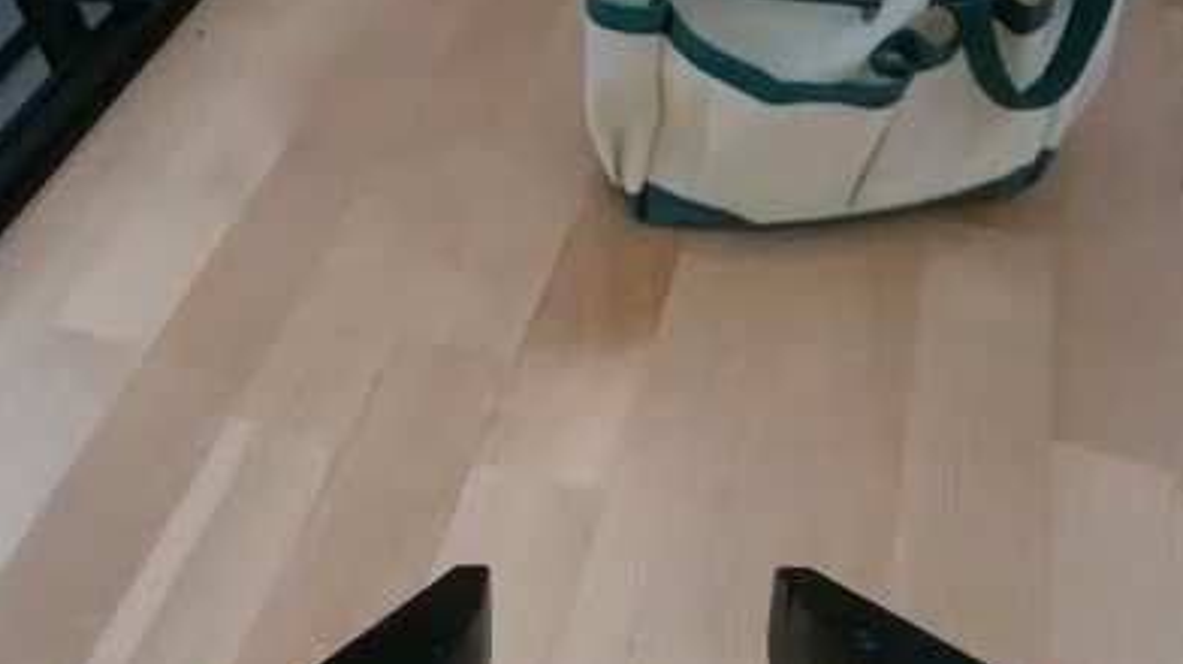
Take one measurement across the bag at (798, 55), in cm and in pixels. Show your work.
Physical span ≈ 17.8 cm
Edge pixels: (586, 55), (1109, 55)
Span in pixels = 1109 - 586 = 523 px
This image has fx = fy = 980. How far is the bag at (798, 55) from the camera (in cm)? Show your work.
Depth = focal length * physical span / span in pixels = 980 * 17.8 / 523 = 33.4 cm
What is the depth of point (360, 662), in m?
0.079
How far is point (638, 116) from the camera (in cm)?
36.0
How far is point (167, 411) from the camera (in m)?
0.361
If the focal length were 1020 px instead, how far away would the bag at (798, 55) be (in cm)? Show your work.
Depth = focal length * physical span / span in pixels = 1020 * 17.8 / 523 = 34.7 cm
